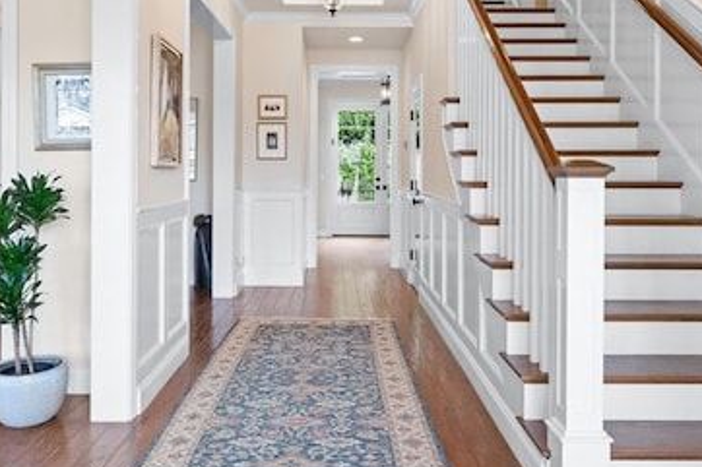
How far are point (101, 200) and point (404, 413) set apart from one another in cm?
176

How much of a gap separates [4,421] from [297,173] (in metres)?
4.16

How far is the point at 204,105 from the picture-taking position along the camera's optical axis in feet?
22.7

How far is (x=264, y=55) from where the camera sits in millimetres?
6748

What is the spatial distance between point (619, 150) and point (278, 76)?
152 inches

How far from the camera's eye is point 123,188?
3130mm

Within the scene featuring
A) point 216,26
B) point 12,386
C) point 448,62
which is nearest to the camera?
point 12,386

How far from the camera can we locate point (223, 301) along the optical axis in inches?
241

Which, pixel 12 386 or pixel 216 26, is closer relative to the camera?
pixel 12 386

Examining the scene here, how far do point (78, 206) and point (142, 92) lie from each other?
70cm

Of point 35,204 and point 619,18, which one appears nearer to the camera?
point 35,204

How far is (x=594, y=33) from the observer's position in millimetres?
4538

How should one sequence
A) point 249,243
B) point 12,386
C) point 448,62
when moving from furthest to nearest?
point 249,243, point 448,62, point 12,386

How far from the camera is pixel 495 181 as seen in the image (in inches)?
138

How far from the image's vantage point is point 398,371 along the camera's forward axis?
4020 millimetres

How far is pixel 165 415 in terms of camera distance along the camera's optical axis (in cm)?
331

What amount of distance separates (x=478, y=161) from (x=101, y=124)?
2.11 m

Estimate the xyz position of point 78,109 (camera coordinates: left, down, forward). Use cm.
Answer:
(142, -65, 341)

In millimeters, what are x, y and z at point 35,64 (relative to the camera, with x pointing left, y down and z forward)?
(1650, -883, 3394)

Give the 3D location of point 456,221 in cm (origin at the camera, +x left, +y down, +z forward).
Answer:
(-68, -8, 435)

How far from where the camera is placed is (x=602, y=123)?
402 cm

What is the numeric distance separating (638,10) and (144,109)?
2.90m

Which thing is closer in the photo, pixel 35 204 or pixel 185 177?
pixel 35 204
